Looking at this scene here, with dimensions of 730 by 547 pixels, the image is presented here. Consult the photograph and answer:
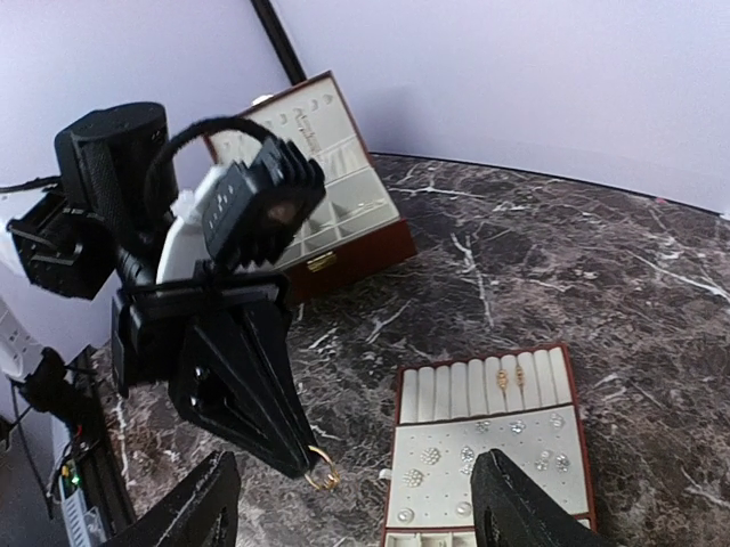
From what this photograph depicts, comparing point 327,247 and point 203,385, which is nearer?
point 203,385

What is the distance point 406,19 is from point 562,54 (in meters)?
0.261

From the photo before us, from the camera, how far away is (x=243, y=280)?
0.198 metres

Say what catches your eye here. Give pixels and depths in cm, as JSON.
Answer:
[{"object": "brown-edged tray", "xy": [456, 393], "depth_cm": 31.7}]

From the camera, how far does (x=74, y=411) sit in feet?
1.568

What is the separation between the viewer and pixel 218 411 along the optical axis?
6.89 inches

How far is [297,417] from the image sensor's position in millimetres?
158

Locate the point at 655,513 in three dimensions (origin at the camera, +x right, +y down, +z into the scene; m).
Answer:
(0.219, 0.174, 0.188)

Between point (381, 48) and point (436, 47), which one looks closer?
point (436, 47)

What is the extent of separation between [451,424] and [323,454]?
175mm

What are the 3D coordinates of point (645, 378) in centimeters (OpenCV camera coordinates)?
(25.3, 9.1, 26.7)

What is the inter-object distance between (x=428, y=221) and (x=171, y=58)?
596 mm

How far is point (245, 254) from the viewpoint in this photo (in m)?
0.160

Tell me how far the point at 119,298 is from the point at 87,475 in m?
0.461

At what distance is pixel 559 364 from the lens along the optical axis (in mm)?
296

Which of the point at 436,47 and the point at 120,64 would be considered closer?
the point at 436,47

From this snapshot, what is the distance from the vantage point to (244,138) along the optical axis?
587mm

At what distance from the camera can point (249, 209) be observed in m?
0.135
